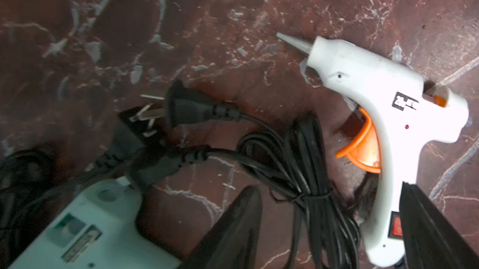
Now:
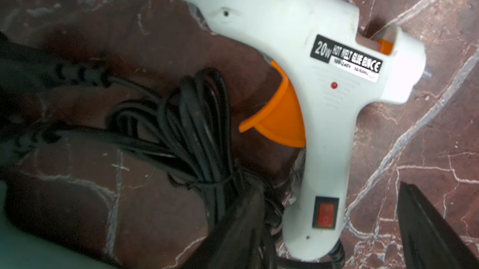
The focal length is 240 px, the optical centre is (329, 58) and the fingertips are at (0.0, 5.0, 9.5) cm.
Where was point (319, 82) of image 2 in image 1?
[397, 124]
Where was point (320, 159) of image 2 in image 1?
[394, 182]
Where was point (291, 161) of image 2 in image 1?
[360, 187]
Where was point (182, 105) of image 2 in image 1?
[300, 137]
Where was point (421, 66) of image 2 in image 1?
[466, 115]
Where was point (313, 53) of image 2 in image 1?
[393, 104]
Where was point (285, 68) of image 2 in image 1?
[372, 114]
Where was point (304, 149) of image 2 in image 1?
[379, 175]
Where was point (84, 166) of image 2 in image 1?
[202, 184]
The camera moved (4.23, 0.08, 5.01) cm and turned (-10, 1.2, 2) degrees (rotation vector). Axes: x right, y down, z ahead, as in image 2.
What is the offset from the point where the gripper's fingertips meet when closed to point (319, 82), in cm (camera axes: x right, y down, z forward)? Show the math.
Match in image 1: (397, 124)
Lens distortion: small
Corrected for the turn = (397, 124) rotated by (10, -1.2, -2) degrees = (391, 78)
Shift in x = 391 - 319 = 72 px
Pixels from centre = 391 - 329 = 62 px
Depth = (focal length × move right - pixels from centre × move ahead) / shift = (240 × 4.23 - 62 × 5.01) / 72 = (1015.2 - 310.62) / 72 = 704.58 / 72 = 9.8 cm
Right of the camera = (x - centre x) × depth / focal length = (319 - 329) × 9.8 / 240 = -0.4 cm
Down from the camera = (y - centre y) × depth / focal length = (82 - 58) × 9.8 / 240 = 1.0 cm
From the fingertips = (right, down, depth) - fingertips = (-0.4, 1.0, 9.8) - (0.0, 5.0, 9.5) = (-0.4, -4.0, 0.3) cm
Between the fingers? no
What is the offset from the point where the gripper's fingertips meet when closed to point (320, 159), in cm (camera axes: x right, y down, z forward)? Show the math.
Match in image 1: (394, 182)
Lens distortion: small
Corrected for the turn = (394, 182) rotated by (10, -1.2, -2) degrees = (388, 130)
Shift in x = 388 - 320 = 68 px
Pixels from centre = 388 - 329 = 59 px
Depth = (focal length × move right - pixels from centre × move ahead) / shift = (240 × 4.23 - 59 × 5.01) / 68 = (1015.2 - 295.59) / 68 = 719.61 / 68 = 10.6 cm
Right of the camera ≈ -0.4 cm
Down from the camera ≈ 4.2 cm
From the fingertips = (right, down, depth) - fingertips = (-0.4, 4.2, 10.6) - (0.0, 5.0, 9.5) = (-0.4, -0.8, 1.1) cm
Between the fingers? maybe
